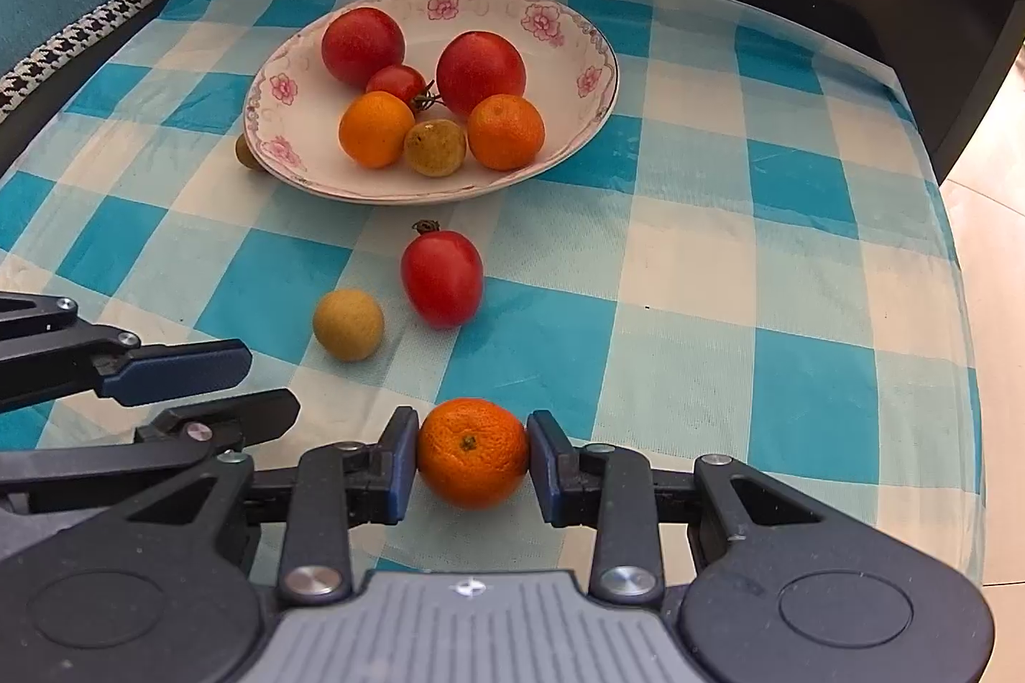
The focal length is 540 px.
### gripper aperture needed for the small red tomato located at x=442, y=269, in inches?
~1.3 in

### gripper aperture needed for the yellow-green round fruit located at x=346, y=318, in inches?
~1.0 in

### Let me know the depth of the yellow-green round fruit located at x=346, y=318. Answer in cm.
~18.5 cm

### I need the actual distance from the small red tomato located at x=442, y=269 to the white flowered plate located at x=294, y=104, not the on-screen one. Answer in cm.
~14.3 cm

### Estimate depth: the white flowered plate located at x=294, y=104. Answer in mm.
~258 mm

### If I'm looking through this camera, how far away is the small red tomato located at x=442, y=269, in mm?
~188 mm

